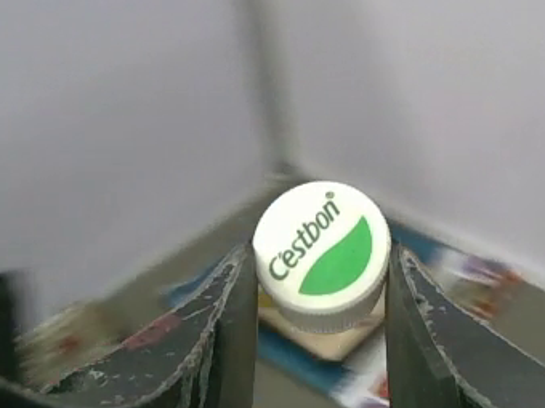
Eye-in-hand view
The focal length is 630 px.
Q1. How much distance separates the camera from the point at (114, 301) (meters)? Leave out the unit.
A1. 0.935

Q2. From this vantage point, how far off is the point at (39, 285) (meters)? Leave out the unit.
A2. 0.953

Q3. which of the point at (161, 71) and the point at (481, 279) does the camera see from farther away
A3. point at (161, 71)

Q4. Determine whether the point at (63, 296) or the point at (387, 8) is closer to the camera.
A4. point at (387, 8)

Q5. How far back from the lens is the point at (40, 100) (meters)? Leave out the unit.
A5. 0.855

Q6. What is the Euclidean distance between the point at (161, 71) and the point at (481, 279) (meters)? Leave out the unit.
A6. 0.557

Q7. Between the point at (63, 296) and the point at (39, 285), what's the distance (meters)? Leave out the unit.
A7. 0.046

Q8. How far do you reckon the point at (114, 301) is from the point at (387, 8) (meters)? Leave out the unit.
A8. 0.563

